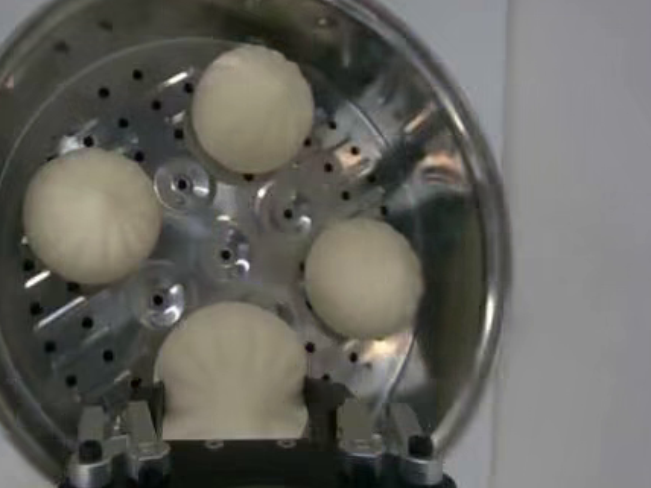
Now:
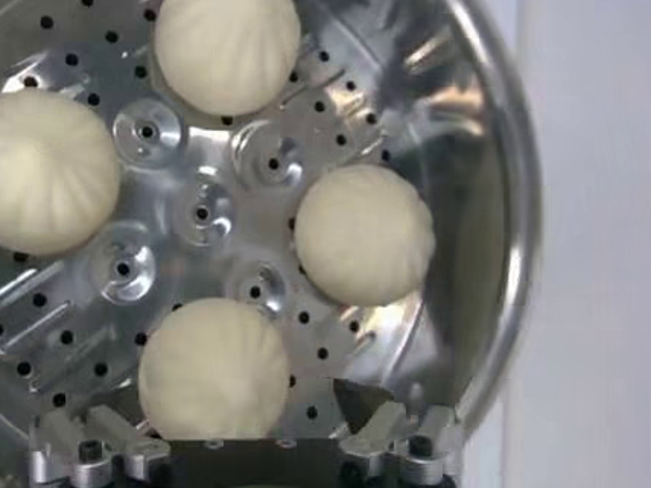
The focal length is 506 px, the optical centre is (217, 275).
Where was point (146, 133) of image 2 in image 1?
[182, 185]
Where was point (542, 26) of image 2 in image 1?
[527, 95]
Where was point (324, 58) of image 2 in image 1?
[332, 127]
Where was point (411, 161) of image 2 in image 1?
[406, 217]
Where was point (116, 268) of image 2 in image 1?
[152, 298]
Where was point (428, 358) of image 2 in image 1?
[417, 387]
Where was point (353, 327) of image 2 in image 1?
[353, 358]
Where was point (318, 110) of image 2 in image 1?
[327, 170]
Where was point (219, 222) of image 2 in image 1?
[240, 263]
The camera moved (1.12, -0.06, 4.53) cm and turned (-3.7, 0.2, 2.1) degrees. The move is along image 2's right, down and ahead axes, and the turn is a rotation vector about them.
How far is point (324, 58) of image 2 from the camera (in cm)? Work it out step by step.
Same point in image 1: (332, 127)
Lens distortion: small
Without the rotation = (332, 127) rotated by (3.7, -0.2, -2.1) degrees = (326, 87)
Shift in y = 87 - 58 = 29 px
Pixels from centre = 87 - 275 = -188 px
Depth = (focal length * move down - pixels from centre * move ahead) / shift = (506 * (-0.06) - (-188) * 4.53) / 29 = (-30.36 - (-851.64)) / 29 = 821.28 / 29 = 28.3 cm
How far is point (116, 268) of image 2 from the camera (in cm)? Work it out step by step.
Same point in image 1: (152, 298)
Lens distortion: small
Without the rotation = (152, 298) rotated by (3.7, -0.2, -2.1) degrees = (151, 268)
Shift in x = 151 - 116 = 35 px
Pixels from centre = 151 - 217 = -66 px
Depth = (focal length * move right - pixels from centre * move ahead) / shift = (506 * 1.12 - (-66) * 4.53) / 35 = (566.72 - (-298.98)) / 35 = 865.7 / 35 = 24.7 cm
